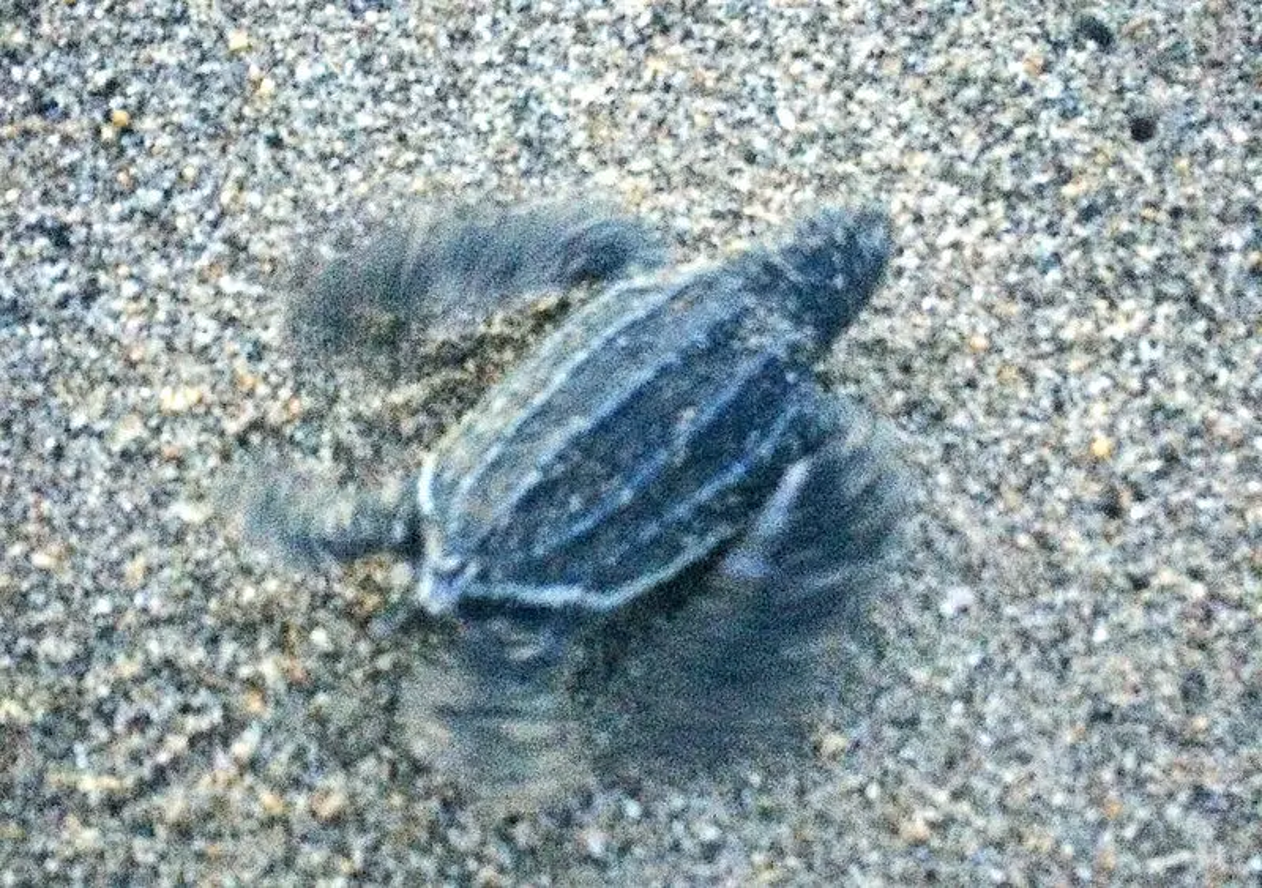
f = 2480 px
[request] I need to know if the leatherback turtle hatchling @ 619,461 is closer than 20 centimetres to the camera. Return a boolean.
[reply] false
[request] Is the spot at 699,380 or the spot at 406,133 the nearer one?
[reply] the spot at 699,380
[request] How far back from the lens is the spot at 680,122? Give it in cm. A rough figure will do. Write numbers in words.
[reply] thirty-seven centimetres
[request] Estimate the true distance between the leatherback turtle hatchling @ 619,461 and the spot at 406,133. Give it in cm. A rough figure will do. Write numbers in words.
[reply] eight centimetres
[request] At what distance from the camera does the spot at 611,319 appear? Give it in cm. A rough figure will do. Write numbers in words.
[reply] thirty-three centimetres
